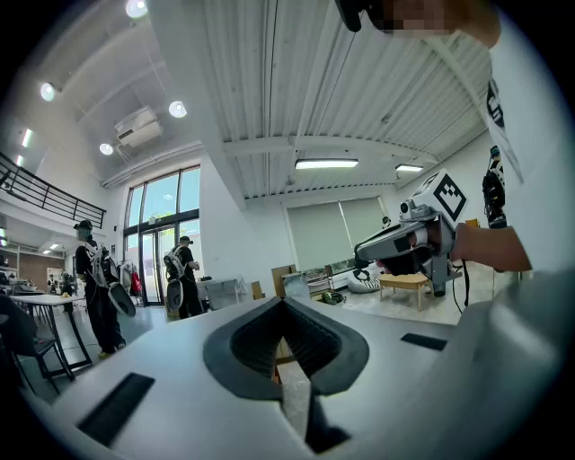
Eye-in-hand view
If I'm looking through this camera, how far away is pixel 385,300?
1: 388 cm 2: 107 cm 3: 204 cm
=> 3
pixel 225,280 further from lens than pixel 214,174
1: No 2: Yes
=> 1
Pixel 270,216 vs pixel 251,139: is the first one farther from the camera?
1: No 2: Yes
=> 2
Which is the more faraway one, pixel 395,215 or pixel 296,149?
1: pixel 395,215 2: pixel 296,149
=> 1
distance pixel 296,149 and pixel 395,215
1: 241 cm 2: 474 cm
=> 2
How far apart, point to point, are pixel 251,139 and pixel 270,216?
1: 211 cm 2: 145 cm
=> 1
